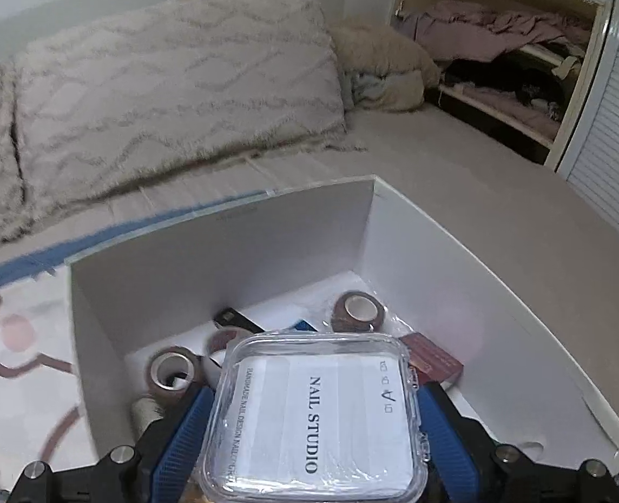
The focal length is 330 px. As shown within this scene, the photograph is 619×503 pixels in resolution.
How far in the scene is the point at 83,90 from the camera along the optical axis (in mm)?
425

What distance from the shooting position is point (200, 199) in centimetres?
47.6

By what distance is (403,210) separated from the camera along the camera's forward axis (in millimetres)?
274

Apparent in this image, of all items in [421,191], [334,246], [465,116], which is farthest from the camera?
[465,116]

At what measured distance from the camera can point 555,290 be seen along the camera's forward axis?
40.1cm

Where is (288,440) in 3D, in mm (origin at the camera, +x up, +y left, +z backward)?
(-62, 7, -97)

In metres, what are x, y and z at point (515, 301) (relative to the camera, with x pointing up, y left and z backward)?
(-0.030, -0.142, -0.196)

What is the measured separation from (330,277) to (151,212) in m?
0.28

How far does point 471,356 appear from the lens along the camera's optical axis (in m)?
0.24

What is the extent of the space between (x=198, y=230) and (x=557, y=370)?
27.2 cm

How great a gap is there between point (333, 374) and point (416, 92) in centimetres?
104.1

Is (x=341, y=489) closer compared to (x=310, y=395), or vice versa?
(x=341, y=489)

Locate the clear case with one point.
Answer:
[315, 424]

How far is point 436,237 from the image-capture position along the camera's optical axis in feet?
0.82

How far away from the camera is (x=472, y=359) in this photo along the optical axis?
0.24 m

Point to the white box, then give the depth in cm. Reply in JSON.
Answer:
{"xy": [505, 303], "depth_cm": 20.3}

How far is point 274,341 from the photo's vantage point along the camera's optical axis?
130mm

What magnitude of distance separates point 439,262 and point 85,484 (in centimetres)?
26.1

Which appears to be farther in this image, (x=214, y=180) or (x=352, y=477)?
(x=214, y=180)
